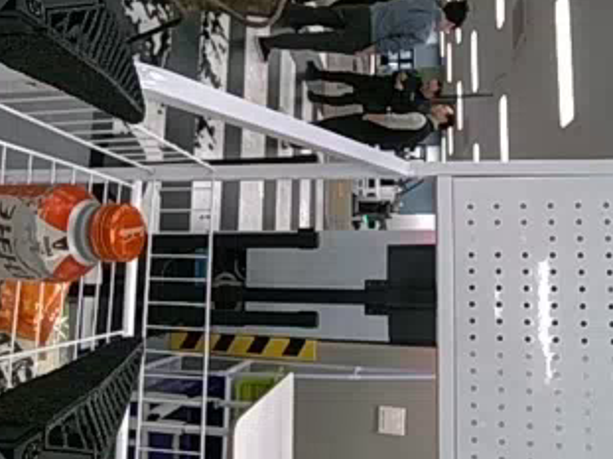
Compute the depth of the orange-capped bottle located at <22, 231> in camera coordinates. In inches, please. about 10.2 inches
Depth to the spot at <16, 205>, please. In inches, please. about 10.5 inches
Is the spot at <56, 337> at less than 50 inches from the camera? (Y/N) Y
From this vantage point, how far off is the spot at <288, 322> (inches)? about 65.9 inches
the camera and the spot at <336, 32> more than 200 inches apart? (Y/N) N
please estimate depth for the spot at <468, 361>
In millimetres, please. about 407 millimetres
